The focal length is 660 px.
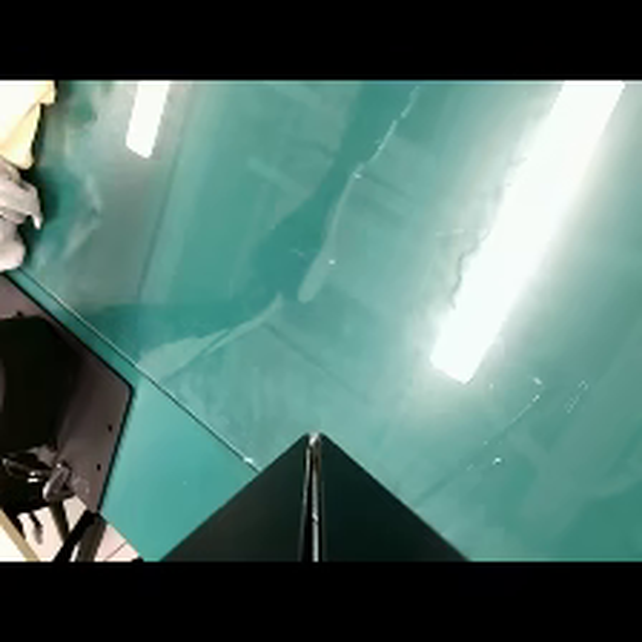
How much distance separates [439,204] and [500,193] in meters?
0.038

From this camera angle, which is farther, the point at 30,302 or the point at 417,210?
the point at 30,302

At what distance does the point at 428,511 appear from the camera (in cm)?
45.4

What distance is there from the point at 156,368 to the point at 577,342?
0.370m

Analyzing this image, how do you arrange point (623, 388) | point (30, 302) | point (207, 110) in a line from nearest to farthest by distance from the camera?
point (623, 388) → point (207, 110) → point (30, 302)

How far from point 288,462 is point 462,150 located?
30.8 centimetres

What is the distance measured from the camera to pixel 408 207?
423mm

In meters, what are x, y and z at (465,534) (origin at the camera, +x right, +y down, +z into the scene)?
(0.125, 0.119, 0.440)

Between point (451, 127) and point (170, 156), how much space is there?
249 millimetres

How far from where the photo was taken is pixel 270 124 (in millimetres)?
480

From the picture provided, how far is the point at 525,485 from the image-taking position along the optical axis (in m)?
0.408

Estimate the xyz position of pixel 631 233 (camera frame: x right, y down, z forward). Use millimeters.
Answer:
(186, -65, 347)

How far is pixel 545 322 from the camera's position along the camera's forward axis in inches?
15.02

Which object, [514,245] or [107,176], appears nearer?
[514,245]

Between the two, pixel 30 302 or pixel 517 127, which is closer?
pixel 517 127

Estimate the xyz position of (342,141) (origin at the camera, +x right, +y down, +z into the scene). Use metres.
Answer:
(0.043, -0.146, 0.445)

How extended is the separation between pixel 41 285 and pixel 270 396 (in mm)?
320

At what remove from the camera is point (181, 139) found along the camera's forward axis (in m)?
0.537

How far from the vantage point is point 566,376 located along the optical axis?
0.379 metres

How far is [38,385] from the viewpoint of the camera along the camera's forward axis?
0.685 m

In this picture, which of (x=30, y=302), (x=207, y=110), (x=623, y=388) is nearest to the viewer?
(x=623, y=388)

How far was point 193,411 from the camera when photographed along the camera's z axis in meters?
0.589

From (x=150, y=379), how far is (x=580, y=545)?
386mm
